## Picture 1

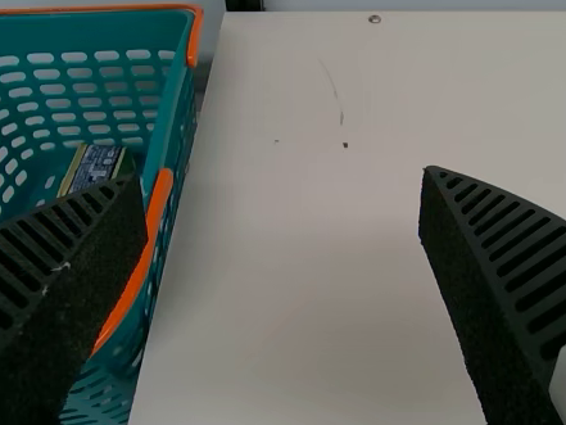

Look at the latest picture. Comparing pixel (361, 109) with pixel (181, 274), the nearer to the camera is pixel (181, 274).
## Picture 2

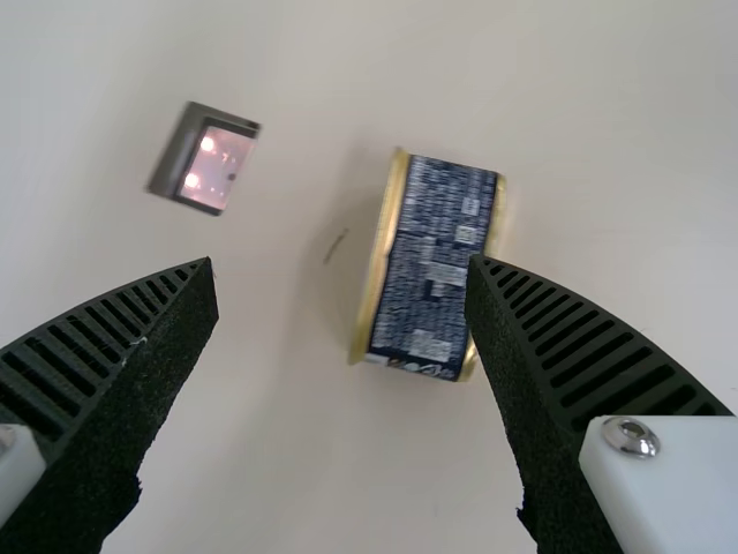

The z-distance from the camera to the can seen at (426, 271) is 0.21m.
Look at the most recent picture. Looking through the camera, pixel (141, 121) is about 0.28m away.
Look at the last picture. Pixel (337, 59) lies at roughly 0.28m from the camera.
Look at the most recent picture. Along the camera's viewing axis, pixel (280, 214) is 0.26m out.
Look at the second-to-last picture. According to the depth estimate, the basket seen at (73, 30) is 0.45m from the camera.
